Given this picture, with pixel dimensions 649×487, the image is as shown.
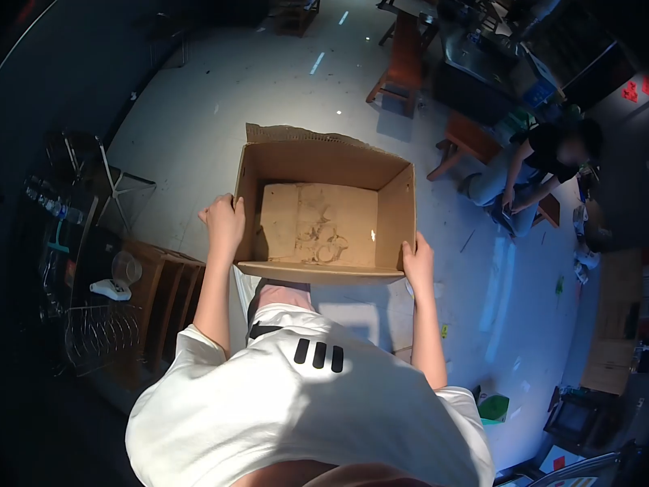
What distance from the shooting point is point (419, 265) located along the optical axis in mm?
433

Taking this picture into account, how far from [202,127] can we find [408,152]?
1612mm

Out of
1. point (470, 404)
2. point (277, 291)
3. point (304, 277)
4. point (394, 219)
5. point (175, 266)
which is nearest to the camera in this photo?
point (470, 404)

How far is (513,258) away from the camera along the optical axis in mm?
1773

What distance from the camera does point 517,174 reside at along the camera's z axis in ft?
3.922

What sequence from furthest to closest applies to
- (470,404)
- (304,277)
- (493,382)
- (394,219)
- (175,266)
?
1. (493,382)
2. (175,266)
3. (394,219)
4. (304,277)
5. (470,404)

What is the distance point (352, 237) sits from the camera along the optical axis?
68.3cm

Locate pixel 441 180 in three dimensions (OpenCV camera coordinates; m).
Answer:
(0.886, -0.474, 1.704)

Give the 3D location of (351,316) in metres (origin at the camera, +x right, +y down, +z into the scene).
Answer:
(0.169, 0.461, 1.529)

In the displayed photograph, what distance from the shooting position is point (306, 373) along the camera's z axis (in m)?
0.246

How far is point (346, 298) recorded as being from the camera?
154.8 centimetres

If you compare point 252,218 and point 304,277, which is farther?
point 252,218

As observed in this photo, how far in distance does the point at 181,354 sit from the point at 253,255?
404mm

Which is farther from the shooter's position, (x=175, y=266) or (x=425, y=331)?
(x=175, y=266)

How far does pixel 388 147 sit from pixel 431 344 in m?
1.630

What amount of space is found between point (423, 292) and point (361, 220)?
1.045ft

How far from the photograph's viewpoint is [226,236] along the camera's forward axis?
0.390 metres

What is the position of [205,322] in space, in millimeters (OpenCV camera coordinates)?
(-206, 137, 380)

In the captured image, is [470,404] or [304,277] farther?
[304,277]

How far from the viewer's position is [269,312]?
600mm

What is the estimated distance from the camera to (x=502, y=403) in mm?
1359

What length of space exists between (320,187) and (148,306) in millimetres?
813

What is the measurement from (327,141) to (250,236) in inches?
12.92
